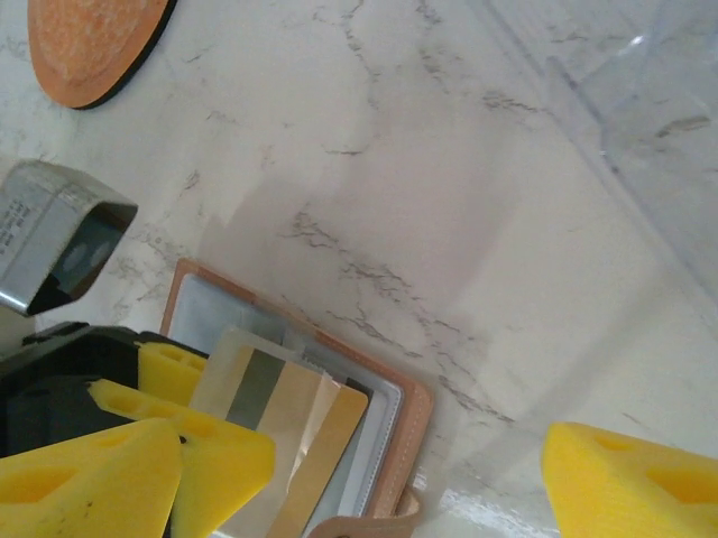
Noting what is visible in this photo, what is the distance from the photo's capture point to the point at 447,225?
165 mm

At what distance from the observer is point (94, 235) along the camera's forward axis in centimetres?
14.7

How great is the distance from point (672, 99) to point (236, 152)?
0.186 meters

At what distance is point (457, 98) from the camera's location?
16.5 centimetres

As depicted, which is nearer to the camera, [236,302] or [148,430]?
[148,430]

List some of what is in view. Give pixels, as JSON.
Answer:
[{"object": "clear plastic stand", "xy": [628, 123]}]

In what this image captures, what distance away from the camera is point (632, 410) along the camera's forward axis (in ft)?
0.432

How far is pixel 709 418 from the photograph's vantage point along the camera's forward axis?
12.2 cm

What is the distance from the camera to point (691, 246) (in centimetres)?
12.5

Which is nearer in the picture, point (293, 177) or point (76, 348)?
point (76, 348)

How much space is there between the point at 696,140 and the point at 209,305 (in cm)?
20.4

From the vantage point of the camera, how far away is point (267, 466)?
0.148m

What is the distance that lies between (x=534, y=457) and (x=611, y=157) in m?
0.100

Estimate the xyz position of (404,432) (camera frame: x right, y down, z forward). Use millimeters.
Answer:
(17, 59, 164)

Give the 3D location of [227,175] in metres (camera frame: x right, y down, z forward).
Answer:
(-0.069, -0.051, 0.233)

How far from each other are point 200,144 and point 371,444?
0.602 feet

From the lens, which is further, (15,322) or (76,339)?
(76,339)

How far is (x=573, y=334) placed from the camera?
0.462 ft
